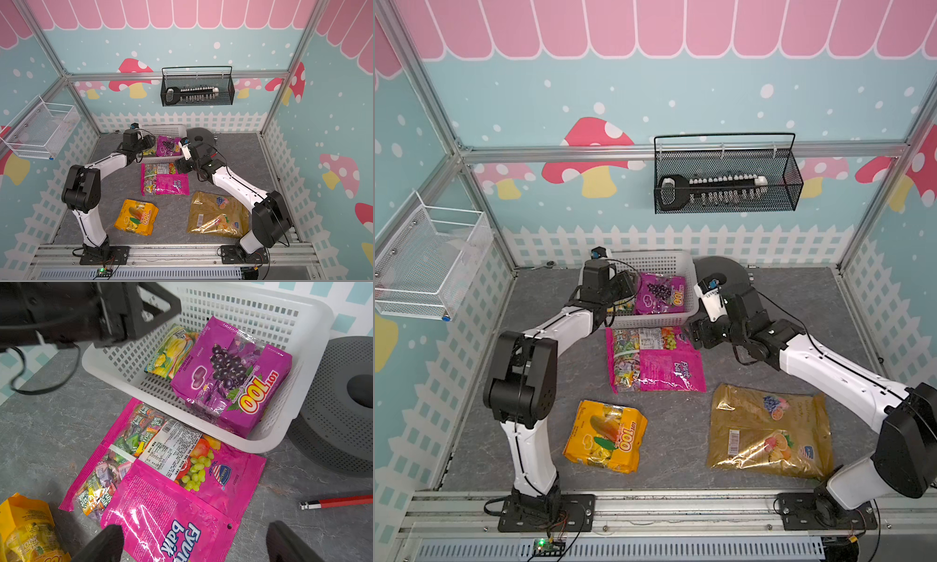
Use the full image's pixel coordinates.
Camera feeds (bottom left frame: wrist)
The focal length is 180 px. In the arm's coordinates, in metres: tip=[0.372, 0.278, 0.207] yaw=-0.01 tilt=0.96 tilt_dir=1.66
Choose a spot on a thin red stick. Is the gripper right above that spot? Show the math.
Thin red stick: pixel (358, 499)
Going straight down, the gripper lands at: (213, 538)
Gap right in the picture ≈ 0.206 m
Gap up in the picture ≈ 0.047 m
Picture right, in the arm's axes = (cos(yaw), sin(yaw)) = (cos(-0.01), sin(-0.01)) = (1.000, -0.010)
Picture up, in the arm's axes = (-sin(yaw), cos(yaw)) = (0.010, 1.000)
Move = gap right * picture right + gap up * picture up = 0.206 * (1.000, -0.010) + 0.047 * (0.010, 1.000) = (0.206, 0.045) m
New position = tip + move = (0.372, 0.278) + (0.206, 0.045) = (0.578, 0.323) m
Distance to move = sqrt(0.206^2 + 0.045^2) = 0.211 m
Lined up (within 0.02 m)? 0.211 >= 0.02, so no
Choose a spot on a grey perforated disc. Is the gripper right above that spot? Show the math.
Grey perforated disc: pixel (368, 397)
Going straight down, the gripper lands at: (213, 538)
Gap right in the picture ≈ 0.249 m
Gap up in the picture ≈ 0.183 m
Picture right, in the arm's axes = (cos(yaw), sin(yaw)) = (cos(-0.01), sin(-0.01)) = (1.000, -0.010)
Picture up, in the arm's axes = (-sin(yaw), cos(yaw)) = (0.010, 1.000)
Move = gap right * picture right + gap up * picture up = 0.249 * (1.000, -0.010) + 0.183 * (0.010, 1.000) = (0.251, 0.181) m
New position = tip + move = (0.372, 0.278) + (0.251, 0.181) = (0.623, 0.459) m
Distance to move = sqrt(0.251^2 + 0.181^2) = 0.309 m
Lined up (within 0.02 m)? 0.309 >= 0.02, so no
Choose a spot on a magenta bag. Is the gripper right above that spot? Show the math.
Magenta bag: pixel (172, 490)
Going straight down, the gripper lands at: (213, 538)
Gap right in the picture ≈ -0.058 m
Gap up in the picture ≈ 0.058 m
Picture right, in the arm's axes = (cos(yaw), sin(yaw)) = (cos(-0.01), sin(-0.01)) = (1.000, -0.010)
Picture up, in the arm's axes = (-sin(yaw), cos(yaw)) = (0.010, 1.000)
Move = gap right * picture right + gap up * picture up = -0.058 * (1.000, -0.010) + 0.058 * (0.010, 1.000) = (-0.057, 0.059) m
New position = tip + move = (0.372, 0.278) + (-0.057, 0.059) = (0.315, 0.337) m
Distance to move = sqrt((-0.057)^2 + 0.059^2) = 0.082 m
Lined up (within 0.02 m)? 0.082 >= 0.02, so no
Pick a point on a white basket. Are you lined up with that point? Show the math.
White basket: pixel (324, 321)
Going straight down, the gripper lands at: (213, 538)
Gap right in the picture ≈ 0.183 m
Gap up in the picture ≈ 0.270 m
Picture right, in the arm's axes = (cos(yaw), sin(yaw)) = (cos(-0.01), sin(-0.01)) = (1.000, -0.010)
Picture up, in the arm's axes = (-sin(yaw), cos(yaw)) = (0.010, 1.000)
Move = gap right * picture right + gap up * picture up = 0.183 * (1.000, -0.010) + 0.270 * (0.010, 1.000) = (0.186, 0.268) m
New position = tip + move = (0.372, 0.278) + (0.186, 0.268) = (0.558, 0.546) m
Distance to move = sqrt(0.186^2 + 0.268^2) = 0.326 m
Lined up (within 0.02 m)? 0.326 >= 0.02, so no
